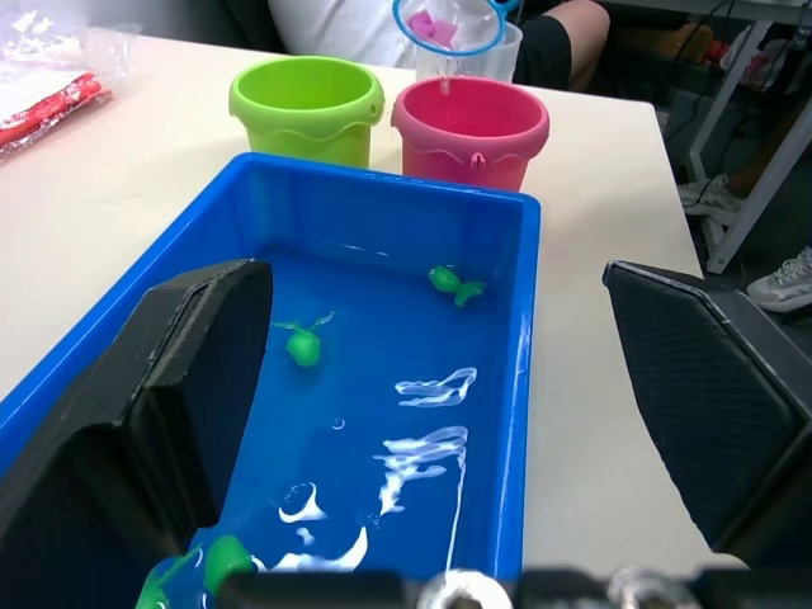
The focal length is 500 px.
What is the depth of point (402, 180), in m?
0.308
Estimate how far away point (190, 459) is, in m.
0.063
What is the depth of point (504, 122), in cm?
39.3
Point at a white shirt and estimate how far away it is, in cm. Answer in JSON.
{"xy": [357, 31], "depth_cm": 88.7}
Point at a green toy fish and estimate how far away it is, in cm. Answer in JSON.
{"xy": [447, 282], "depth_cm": 32.5}
